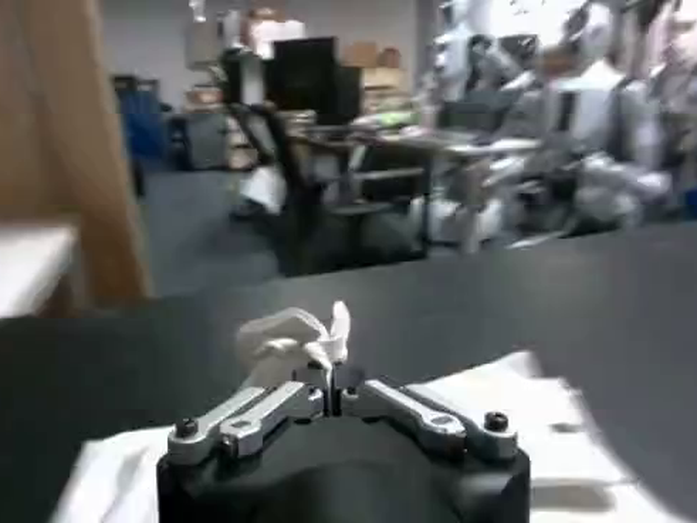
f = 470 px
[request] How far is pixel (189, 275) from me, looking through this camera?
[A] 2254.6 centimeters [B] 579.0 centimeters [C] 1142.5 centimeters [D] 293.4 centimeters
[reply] [D]
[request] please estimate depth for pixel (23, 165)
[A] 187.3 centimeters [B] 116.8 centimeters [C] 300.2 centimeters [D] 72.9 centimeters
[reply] [B]
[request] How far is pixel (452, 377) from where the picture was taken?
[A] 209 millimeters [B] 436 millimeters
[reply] [B]
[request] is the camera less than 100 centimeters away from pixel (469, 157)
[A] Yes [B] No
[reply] [B]
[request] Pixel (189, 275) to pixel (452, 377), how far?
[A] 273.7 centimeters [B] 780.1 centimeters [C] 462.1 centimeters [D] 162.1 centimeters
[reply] [A]
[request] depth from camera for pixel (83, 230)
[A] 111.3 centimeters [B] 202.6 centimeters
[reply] [A]
